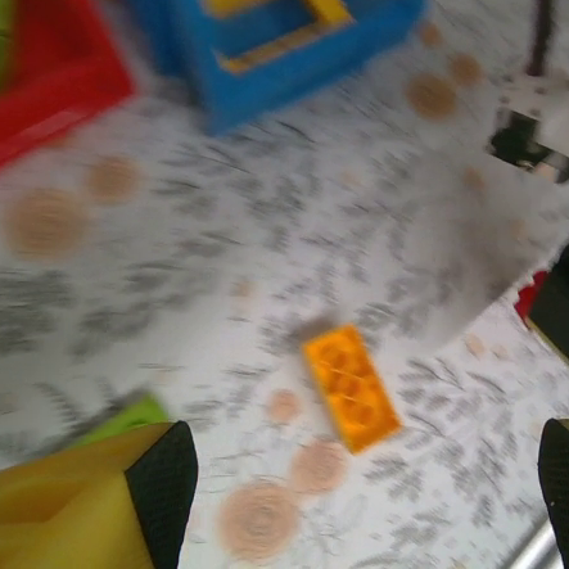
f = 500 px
(1) Is the gripper's horizontal pixel coordinate larger or smaller than the green lego located at column 145, row 412's, when x is measured from the left edge of the camera image?
Solution: Larger.
(2) Numbering the items starting from the image's left edge, which gets number 1, the orange lego located at column 350, row 387 or the green lego located at column 145, row 412?
Solution: The green lego.
